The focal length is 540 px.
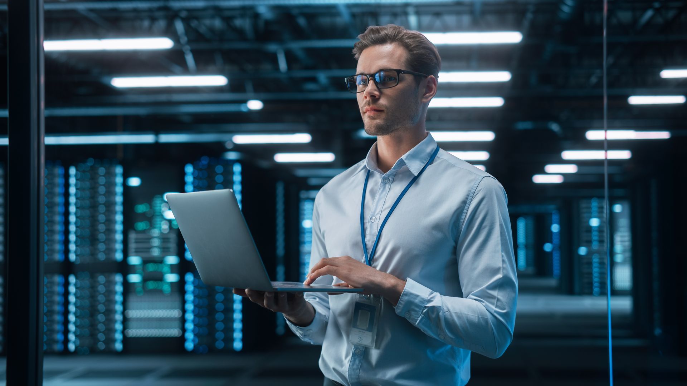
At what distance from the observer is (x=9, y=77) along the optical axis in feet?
6.81

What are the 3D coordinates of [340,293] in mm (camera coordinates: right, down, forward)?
(-6, 220, 1185)

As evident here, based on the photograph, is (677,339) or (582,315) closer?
(677,339)

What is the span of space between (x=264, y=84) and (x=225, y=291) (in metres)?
4.10

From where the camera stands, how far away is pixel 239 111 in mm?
6375

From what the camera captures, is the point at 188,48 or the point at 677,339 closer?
the point at 677,339

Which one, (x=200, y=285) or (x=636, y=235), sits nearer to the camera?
(x=636, y=235)

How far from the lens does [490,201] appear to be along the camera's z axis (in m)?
1.09

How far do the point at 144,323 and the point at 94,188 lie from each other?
1.64m

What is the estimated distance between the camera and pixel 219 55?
6.93 m

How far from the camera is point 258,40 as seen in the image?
6.48 m

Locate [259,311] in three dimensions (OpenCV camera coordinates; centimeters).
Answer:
(-97, 138, 631)

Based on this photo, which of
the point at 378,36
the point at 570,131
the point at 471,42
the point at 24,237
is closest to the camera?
the point at 378,36

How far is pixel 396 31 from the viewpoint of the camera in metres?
1.17

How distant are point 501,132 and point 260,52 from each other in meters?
3.58

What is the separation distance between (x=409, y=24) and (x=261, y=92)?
2906mm

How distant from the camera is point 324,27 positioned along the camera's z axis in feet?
23.1

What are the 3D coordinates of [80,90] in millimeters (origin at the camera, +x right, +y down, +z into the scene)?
(-3078, -1196, 6371)

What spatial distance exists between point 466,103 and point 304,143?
1.81 m

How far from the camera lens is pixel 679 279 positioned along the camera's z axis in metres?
5.06

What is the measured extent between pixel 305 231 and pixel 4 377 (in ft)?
13.3

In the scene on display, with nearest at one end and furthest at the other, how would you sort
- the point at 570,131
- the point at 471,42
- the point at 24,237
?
the point at 24,237, the point at 471,42, the point at 570,131

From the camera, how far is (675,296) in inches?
201
